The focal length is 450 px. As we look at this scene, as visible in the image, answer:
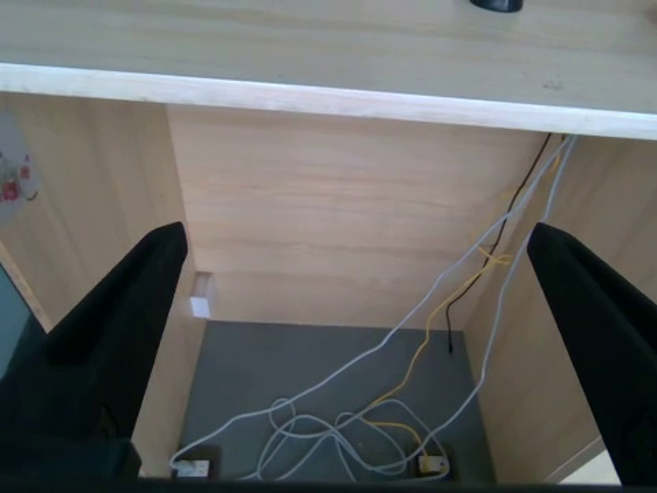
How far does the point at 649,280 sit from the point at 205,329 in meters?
0.989

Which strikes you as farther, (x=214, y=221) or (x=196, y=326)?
(x=196, y=326)

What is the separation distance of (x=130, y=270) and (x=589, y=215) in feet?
2.656

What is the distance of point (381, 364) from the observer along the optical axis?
1.191 metres

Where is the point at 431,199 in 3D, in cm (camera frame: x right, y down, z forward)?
(21.7, -9.7, 95.2)

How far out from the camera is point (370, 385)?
3.781 ft

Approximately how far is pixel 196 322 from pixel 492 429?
2.469 ft

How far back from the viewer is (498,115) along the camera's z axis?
26.8 cm

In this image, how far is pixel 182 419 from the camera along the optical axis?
1.044 metres

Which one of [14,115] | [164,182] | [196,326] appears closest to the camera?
[14,115]

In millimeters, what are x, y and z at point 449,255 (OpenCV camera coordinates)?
(288, 23, 1077)

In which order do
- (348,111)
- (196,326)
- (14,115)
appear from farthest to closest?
(196,326), (14,115), (348,111)

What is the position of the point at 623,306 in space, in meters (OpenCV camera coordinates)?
(0.066, 0.013, 0.101)

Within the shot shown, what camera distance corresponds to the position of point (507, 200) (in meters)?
0.961

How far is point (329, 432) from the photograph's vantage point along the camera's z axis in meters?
1.066

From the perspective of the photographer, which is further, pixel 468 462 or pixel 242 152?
pixel 468 462

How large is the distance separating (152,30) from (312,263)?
80.7cm

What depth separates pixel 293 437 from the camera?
1.060m

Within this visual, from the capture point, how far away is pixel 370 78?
0.884 ft

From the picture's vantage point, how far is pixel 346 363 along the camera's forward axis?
1.183m

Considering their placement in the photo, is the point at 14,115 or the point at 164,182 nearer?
the point at 14,115

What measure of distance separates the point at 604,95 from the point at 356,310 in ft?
3.181

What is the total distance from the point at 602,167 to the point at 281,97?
670mm
